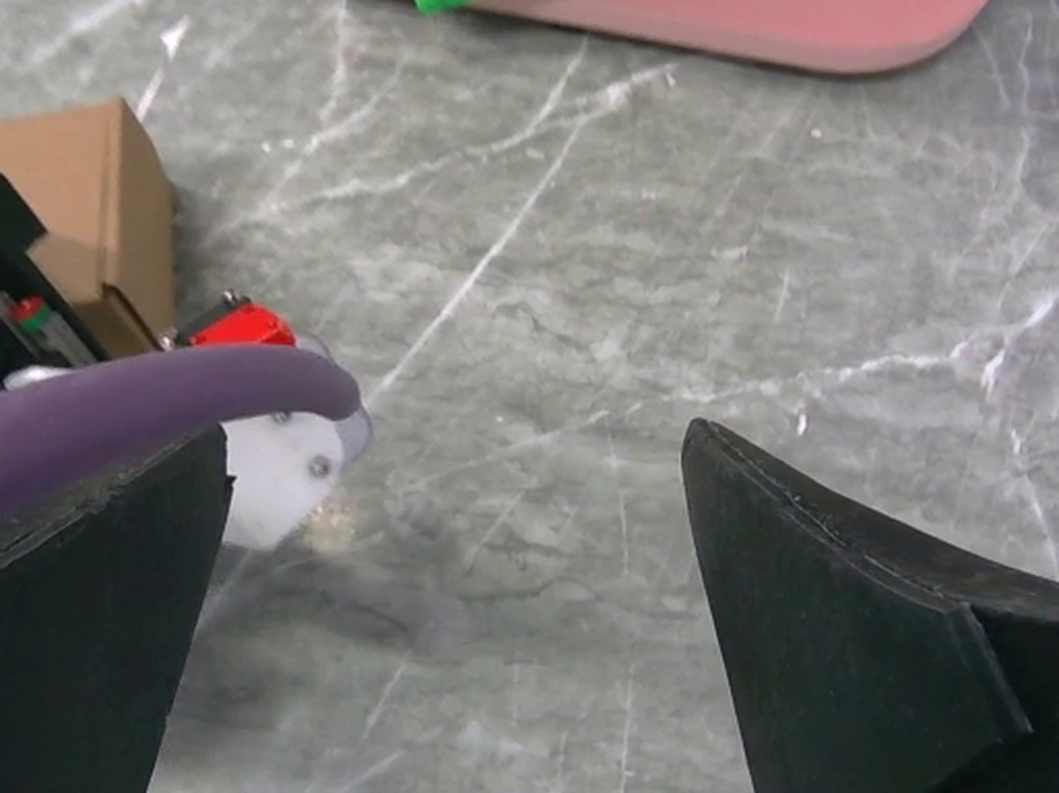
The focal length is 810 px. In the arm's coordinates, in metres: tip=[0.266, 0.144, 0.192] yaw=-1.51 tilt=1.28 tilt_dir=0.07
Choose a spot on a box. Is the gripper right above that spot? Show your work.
Box: at (83, 164)
Going straight down, the gripper lands at: (483, 574)
Gap right in the picture ≈ -0.156 m
Gap up in the picture ≈ 0.147 m
Picture right, in the arm's axes = (cos(yaw), sin(yaw)) = (cos(-1.51), sin(-1.51)) = (0.061, -0.998)
Picture up, in the arm's axes = (-sin(yaw), cos(yaw)) = (0.998, 0.061)
Move = gap right * picture right + gap up * picture up = -0.156 * (0.061, -0.998) + 0.147 * (0.998, 0.061) = (0.137, 0.165) m
New position = tip + move = (0.266, 0.144) + (0.137, 0.165) = (0.403, 0.309) m
Length of the move = sqrt(0.137^2 + 0.165^2) = 0.214 m
Lined up (within 0.02 m)? 0.214 >= 0.02, so no
